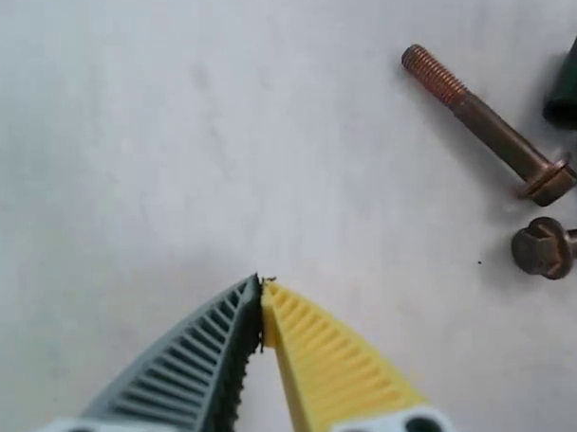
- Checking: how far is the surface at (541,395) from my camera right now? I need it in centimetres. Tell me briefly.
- Along the camera's viewing axis, the surface at (541,395) is 13.9 cm out.
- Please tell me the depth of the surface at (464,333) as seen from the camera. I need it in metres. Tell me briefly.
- Relative to the camera, the surface at (464,333) sits at a depth of 0.146 m.
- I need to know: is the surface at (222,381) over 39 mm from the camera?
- yes
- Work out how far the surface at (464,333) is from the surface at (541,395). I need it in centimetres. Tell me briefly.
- Going straight from the surface at (464,333) to the surface at (541,395) covers 3.0 cm.
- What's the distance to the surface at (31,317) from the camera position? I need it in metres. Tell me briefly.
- From the lens, the surface at (31,317) is about 0.167 m away.
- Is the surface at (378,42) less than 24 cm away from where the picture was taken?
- yes
